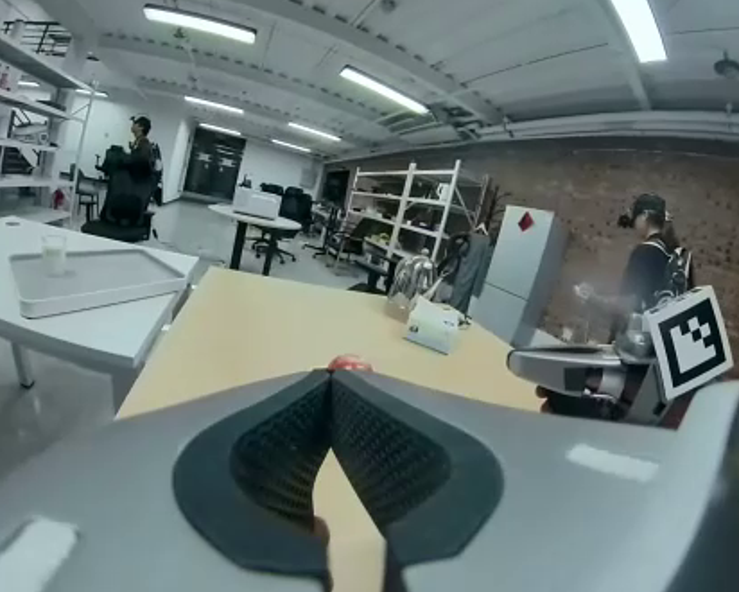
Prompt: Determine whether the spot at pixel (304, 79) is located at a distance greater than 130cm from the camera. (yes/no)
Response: Yes.

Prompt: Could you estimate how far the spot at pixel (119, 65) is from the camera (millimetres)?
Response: About 2284mm.

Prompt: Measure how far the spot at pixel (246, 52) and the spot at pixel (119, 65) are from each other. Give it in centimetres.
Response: About 259.3cm.

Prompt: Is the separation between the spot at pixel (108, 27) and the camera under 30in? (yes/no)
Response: No.

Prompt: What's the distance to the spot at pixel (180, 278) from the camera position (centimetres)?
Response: About 55.8cm.

